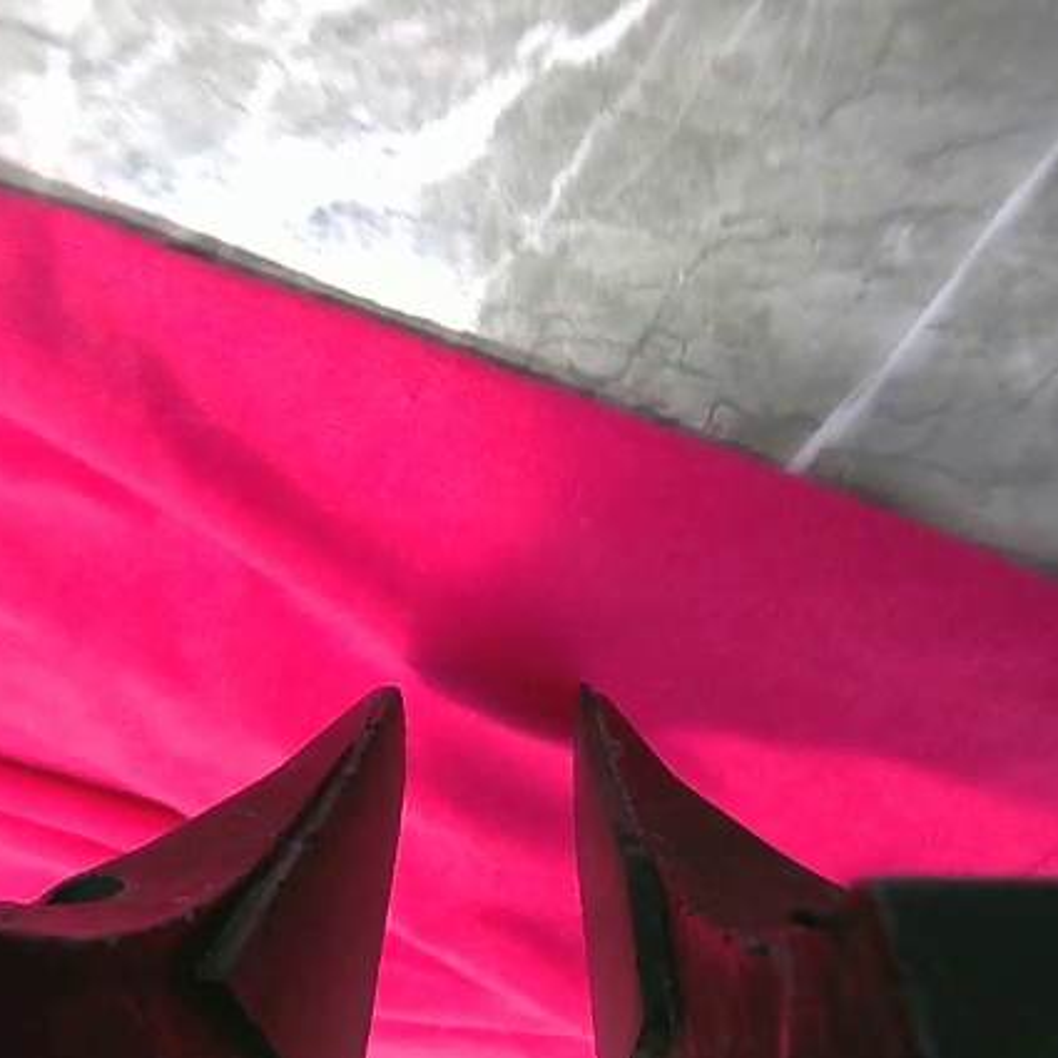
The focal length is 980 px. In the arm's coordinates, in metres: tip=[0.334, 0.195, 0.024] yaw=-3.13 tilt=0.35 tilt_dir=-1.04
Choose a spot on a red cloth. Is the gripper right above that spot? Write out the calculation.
Red cloth: at (83, 509)
Spot straight below the gripper: (495, 684)
Error right in the image: about -0.066 m
Error up in the image: about 0.025 m
Image right, in the arm's axes = (cos(yaw), sin(yaw)) = (cos(-3.13), sin(-3.13)) = (-1.000, -0.012)
Image up, in the arm's axes = (-sin(yaw), cos(yaw)) = (0.012, -1.000)
Move = error right * image right + error up * image up = -0.066 * (-1.000, -0.012) + 0.025 * (0.012, -1.000) = (0.066, -0.024) m
Goal = tip + move = (0.334, 0.195) + (0.066, -0.024) = (0.400, 0.171) m
Distance to move = sqrt(0.066^2 + (-0.024)^2) = 0.070 m
Lined up (within 0.02 m)? 0.070 >= 0.02, so no
